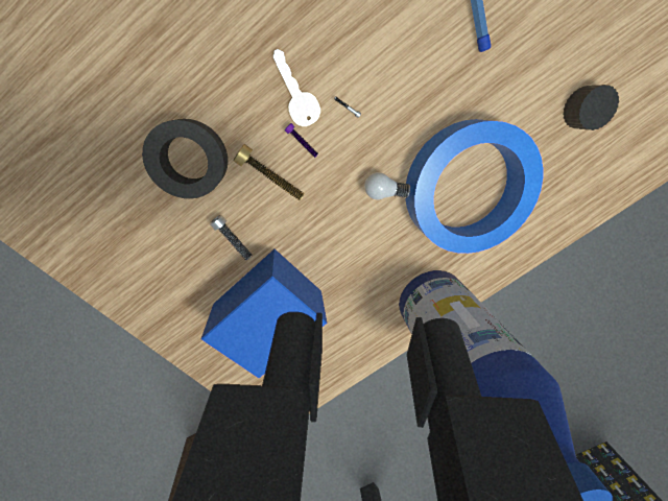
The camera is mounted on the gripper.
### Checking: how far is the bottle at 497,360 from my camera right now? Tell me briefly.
Somewhere near 210 millimeters.

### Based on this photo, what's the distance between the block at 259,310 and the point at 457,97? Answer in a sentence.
My estimate is 222 millimeters.

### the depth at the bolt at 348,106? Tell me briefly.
245 millimeters or so.

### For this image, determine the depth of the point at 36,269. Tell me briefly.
About 1175 millimeters from the camera.

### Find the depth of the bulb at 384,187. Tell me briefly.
Close to 256 millimeters.

